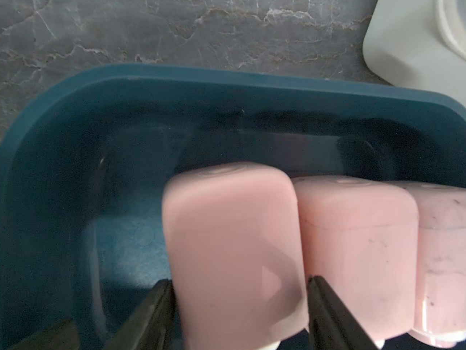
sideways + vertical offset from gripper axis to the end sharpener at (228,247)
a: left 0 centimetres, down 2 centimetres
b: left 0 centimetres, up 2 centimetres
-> b
